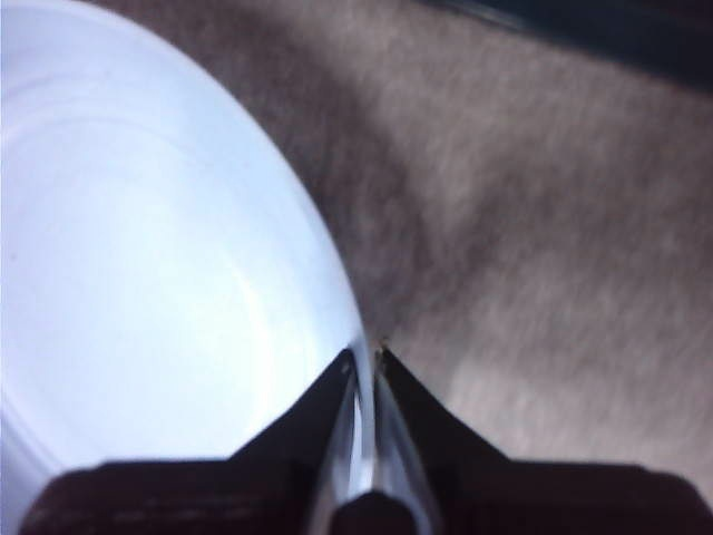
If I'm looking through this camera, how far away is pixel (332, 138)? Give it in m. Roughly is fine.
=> The camera is 0.12 metres from pixel (332, 138).
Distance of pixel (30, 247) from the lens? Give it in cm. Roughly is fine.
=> Maybe 17 centimetres.
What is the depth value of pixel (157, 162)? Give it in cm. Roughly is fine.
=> Depth: 14 centimetres.
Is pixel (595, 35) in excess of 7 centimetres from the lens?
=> yes
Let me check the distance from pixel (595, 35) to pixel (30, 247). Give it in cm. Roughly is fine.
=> Somewhere around 17 centimetres.
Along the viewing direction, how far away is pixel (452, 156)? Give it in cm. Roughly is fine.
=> Roughly 12 centimetres from the viewpoint.
